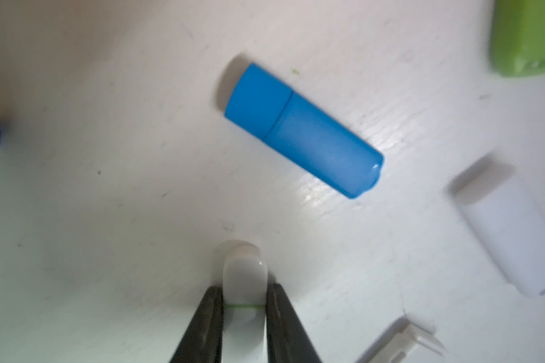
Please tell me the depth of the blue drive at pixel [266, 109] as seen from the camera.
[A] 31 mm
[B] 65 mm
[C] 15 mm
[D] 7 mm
B
